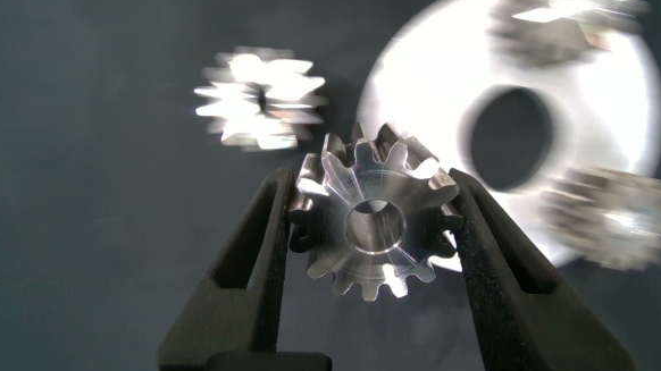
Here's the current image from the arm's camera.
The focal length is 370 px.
How much farther into the scene does the spot at (591, 220) lie than the spot at (369, 203) (cm)?
=> 4.9 centimetres
Would you say the spot at (632, 326) or the larger gear at pixel (370, 225) is farther from the camera?
=> The spot at (632, 326)
What's the depth to the spot at (520, 165) (cm)?
=> 18.2 centimetres
From where this photo was taken, how far away is the spot at (421, 28) (cm)?
=> 16.4 centimetres
How far into the scene is the spot at (460, 345), counting from the camera (cm)?
=> 20.2 centimetres
Along the viewing direction, how far away is the spot at (147, 293) (cm)?
=> 19.2 centimetres
